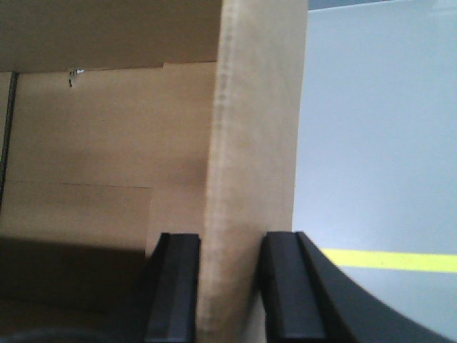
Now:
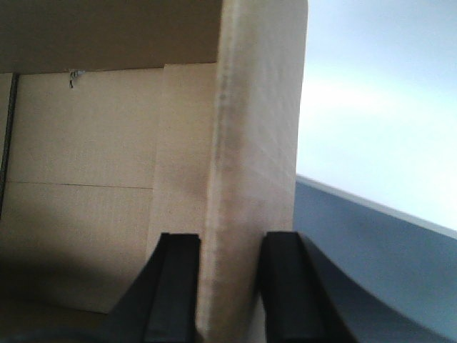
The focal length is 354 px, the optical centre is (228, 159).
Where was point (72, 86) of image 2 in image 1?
[71, 85]
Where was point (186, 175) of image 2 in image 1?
[186, 175]
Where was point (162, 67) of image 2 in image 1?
[161, 66]
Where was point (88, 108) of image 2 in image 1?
[90, 109]
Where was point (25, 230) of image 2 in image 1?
[26, 230]
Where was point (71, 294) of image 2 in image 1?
[72, 294]
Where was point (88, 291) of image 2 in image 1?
[89, 291]
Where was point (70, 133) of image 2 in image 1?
[71, 133]
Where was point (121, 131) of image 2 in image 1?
[122, 131]
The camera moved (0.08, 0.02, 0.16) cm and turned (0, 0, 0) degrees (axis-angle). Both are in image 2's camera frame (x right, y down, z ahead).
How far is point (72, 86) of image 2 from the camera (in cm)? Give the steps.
In image 1: (71, 85)
Lens distortion: small
With the camera's turn undone = (71, 85) rotated by (0, 0, 0) degrees = (71, 85)
Disparity in x = 71 - 72 = -1 px, too small to triangulate
Depth ~ 39.8 cm
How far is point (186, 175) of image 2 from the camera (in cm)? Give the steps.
In image 1: (186, 175)
Lens distortion: small
With the camera's turn undone = (186, 175) rotated by (0, 0, 0) degrees = (186, 175)
Disparity in x = 186 - 186 = 0 px, too small to triangulate
Depth ~ 33.8 cm
